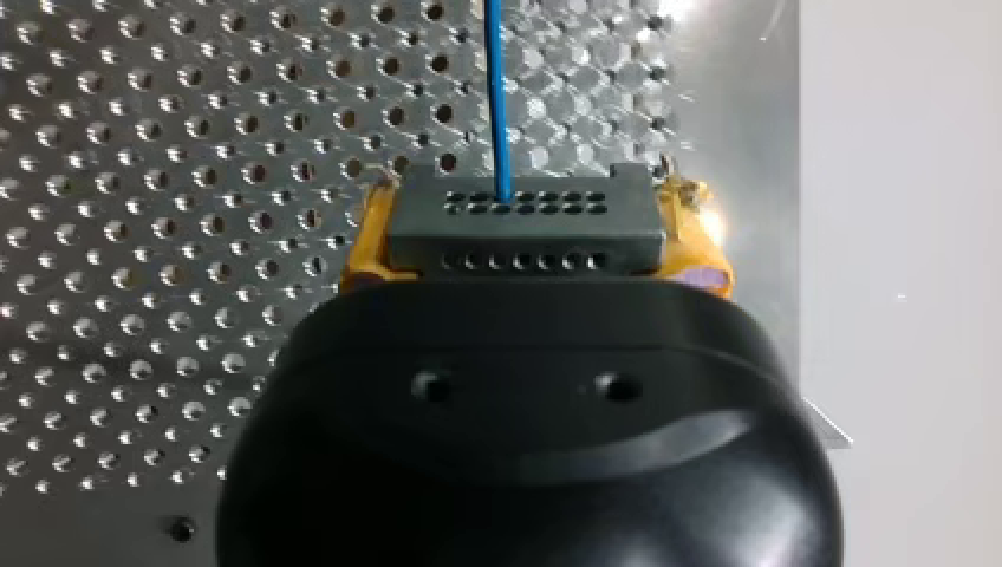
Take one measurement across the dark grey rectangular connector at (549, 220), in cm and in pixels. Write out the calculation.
True span ≈ 4.7 cm
Edge pixels: (390, 222), (660, 219)
Span in the image = √((660 - 390)² + (222 - 219)²) = 270 px
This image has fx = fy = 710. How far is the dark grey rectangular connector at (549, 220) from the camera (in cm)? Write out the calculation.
Distance = focal length · true span / span in the image = 710 · 4.7 / 270 = 12.4 cm
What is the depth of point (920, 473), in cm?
35.8
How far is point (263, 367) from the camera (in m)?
0.311
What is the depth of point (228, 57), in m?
0.289
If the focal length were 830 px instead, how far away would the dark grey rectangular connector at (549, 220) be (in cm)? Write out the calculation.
Distance = focal length · true span / span in the image = 830 · 4.7 / 270 = 14.4 cm
